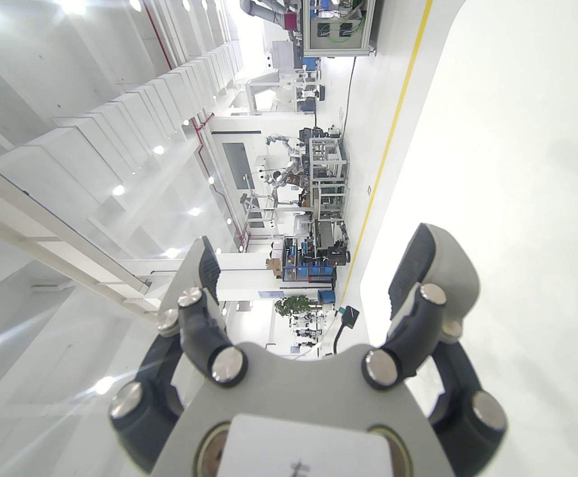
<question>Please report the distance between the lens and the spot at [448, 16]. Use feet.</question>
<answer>4.4 ft</answer>
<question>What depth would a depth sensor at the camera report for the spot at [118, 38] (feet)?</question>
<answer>12.0 ft</answer>
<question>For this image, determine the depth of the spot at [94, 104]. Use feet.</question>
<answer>11.1 ft</answer>
